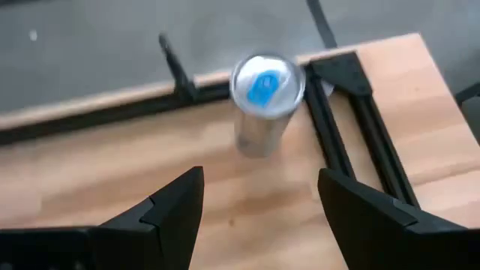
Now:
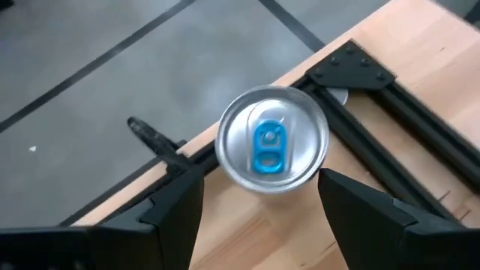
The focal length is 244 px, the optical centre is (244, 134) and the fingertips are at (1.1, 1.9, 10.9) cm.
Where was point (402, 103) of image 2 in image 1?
[368, 113]
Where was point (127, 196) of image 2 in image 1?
[131, 99]
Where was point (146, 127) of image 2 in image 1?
[173, 49]
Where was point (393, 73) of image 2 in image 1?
[372, 88]
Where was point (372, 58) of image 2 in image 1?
[363, 71]
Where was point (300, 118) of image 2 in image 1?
[290, 82]
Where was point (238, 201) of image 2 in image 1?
[219, 135]
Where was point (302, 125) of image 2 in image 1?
[289, 88]
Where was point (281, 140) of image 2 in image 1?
[273, 90]
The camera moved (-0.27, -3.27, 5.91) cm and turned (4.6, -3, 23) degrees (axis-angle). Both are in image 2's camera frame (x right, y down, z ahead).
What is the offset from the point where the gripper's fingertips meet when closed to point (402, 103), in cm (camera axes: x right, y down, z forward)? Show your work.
In image 1: (368, 113)
Lens distortion: small
Without the rotation = (368, 113) rotated by (-4.6, 3, -23) degrees = (368, 82)
Parallax in x = 368 - 402 = -34 px
Pixels from centre = 368 - 244 = 124 px
Depth = (focal length · move right - pixels from centre · move ahead) / parallax = (244 · (-0.27) - 124 · 5.91) / (-34) = (-65.88 - 732.84) / (-34) = -798.72 / (-34) = 23.5 cm
Right of the camera ≈ 15.4 cm
Down from the camera ≈ -3.0 cm
From the fingertips = (right, down, depth) - fingertips = (15.4, -3.0, 23.5) - (1.1, 1.9, 10.9) = (14.3, -4.9, 12.6) cm
Would the fingertips close on that exact spot? no
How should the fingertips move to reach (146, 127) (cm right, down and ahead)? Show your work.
In image 1: (173, 49)
Lens distortion: small
Without the rotation = (173, 49) rotated by (-4.6, 3, -23) degrees = (165, 102)
Parallax in y = 102 - 127 = -25 px
Pixels from centre = 102 - 134 = -32 px
Depth = (focal length · move down - pixels from centre · move ahead) / parallax = (244 · (-3.27) - (-32) · 5.91) / (-25) = (-797.88 - (-189.12)) / (-25) = -608.76 / (-25) = 24.4 cm
Right of the camera = (x - centre x) · depth / focal length = (146 - 244) · 24.4 / 244 = -9.8 cm
Down from the camera = (y - centre y) · depth / focal length = (127 - 134) · 24.4 / 244 = -0.7 cm
From the fingertips = (right, down, depth) - fingertips = (-9.8, -0.7, 24.4) - (1.1, 1.9, 10.9) = (-10.9, -2.6, 13.5) cm
Would the fingertips close on that exact spot? no
